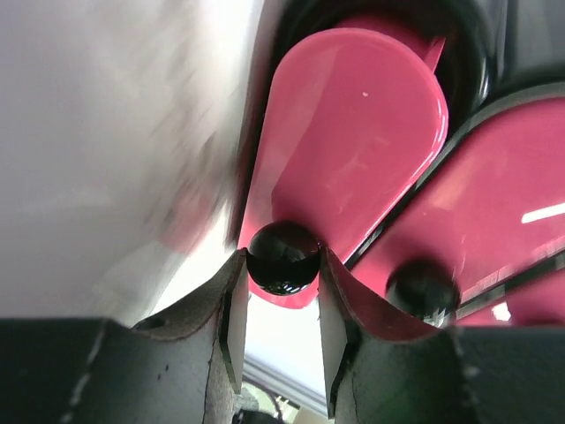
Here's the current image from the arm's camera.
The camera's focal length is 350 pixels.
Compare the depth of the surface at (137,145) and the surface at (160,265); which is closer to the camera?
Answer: the surface at (137,145)
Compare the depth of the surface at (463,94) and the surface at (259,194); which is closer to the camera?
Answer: the surface at (463,94)
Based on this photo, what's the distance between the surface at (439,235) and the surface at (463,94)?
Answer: 6.0 centimetres
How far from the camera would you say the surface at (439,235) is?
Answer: 13.9 centimetres
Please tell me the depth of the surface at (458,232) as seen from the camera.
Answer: 13.4 centimetres
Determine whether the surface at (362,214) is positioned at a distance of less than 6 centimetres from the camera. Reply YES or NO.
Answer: NO
